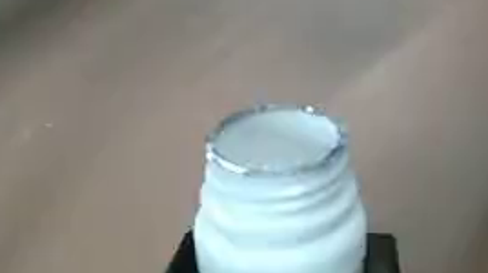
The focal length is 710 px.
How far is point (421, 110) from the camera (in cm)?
47.4
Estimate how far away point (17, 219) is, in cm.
57.4
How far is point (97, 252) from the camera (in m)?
0.512
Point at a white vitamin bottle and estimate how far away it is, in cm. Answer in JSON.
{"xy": [279, 230], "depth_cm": 12.0}
